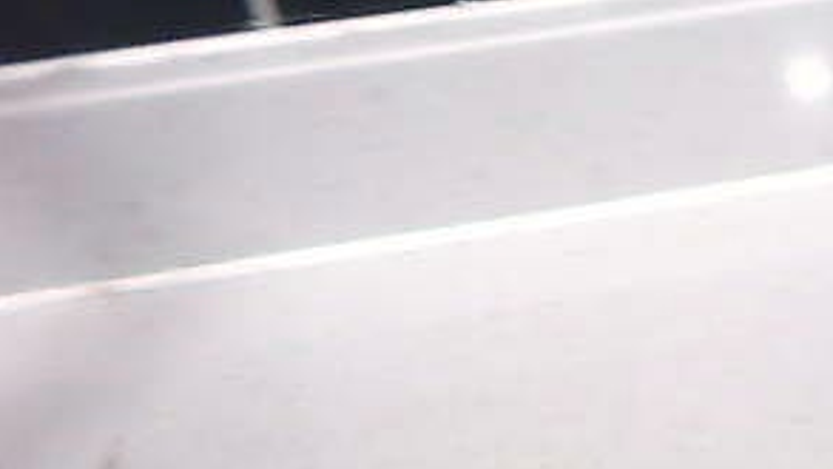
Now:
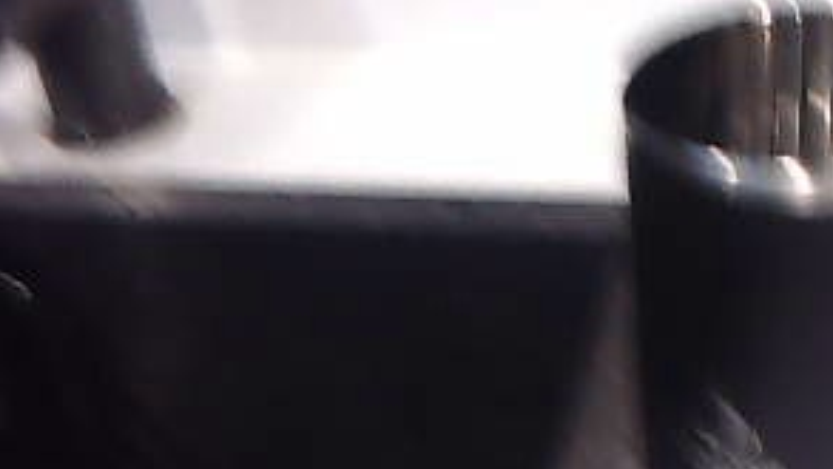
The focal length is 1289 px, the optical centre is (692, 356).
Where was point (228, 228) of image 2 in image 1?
out of view
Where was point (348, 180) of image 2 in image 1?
out of view
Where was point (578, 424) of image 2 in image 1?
out of view
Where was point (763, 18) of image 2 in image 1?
out of view
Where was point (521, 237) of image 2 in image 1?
out of view
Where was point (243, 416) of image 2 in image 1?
out of view
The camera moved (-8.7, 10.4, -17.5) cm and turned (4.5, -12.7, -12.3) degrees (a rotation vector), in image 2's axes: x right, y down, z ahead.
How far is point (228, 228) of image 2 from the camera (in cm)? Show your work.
Match in image 1: out of view, so can't triangulate
Estimated depth ~ 43.0 cm
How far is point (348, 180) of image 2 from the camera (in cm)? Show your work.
Match in image 1: out of view, so can't triangulate
Estimated depth ~ 45.5 cm
